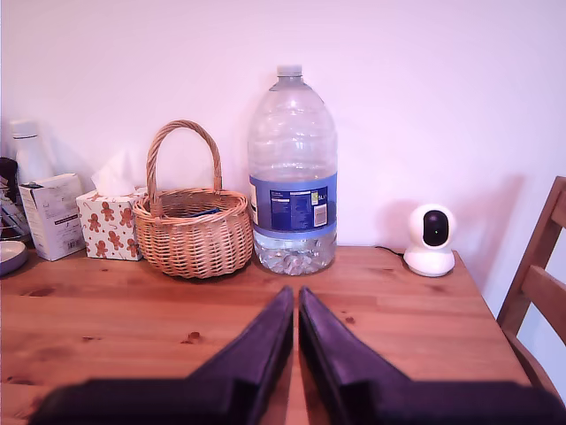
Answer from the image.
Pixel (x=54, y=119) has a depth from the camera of 80.3 cm.
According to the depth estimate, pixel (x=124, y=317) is 60.3 cm from the camera.
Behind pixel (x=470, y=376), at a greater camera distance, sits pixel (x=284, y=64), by 23.4 cm.
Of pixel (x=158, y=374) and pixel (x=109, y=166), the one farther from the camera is pixel (x=109, y=166).
